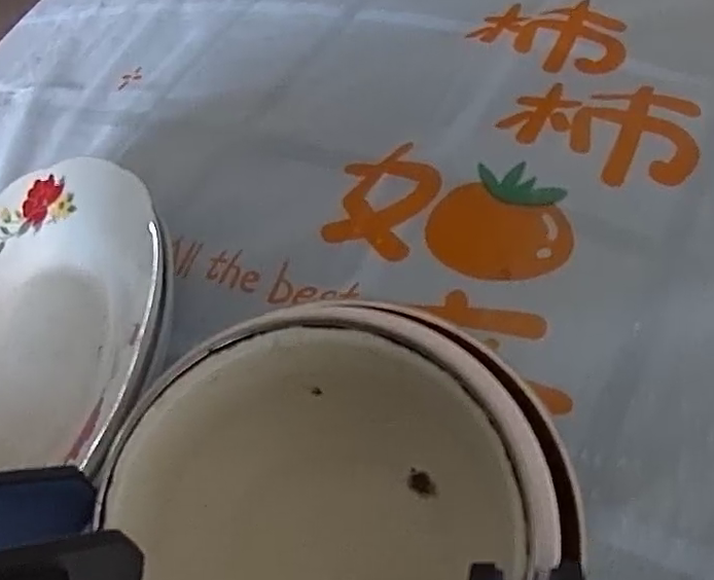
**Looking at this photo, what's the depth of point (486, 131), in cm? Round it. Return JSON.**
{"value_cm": 27}

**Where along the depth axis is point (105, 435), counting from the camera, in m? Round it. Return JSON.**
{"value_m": 0.19}

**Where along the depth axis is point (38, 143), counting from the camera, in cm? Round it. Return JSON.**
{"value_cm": 38}

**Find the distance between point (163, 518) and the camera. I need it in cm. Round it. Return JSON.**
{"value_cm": 15}

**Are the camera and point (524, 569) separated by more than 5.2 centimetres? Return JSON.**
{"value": true}

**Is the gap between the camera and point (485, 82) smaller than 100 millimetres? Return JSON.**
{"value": false}

